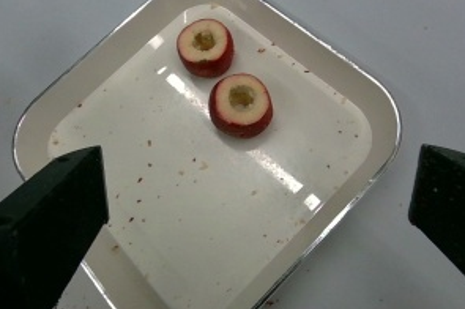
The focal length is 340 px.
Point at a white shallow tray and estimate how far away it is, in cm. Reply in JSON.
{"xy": [227, 204], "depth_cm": 16.3}
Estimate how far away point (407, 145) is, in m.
0.162
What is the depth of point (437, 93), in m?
0.168
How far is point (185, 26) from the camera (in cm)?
20.3
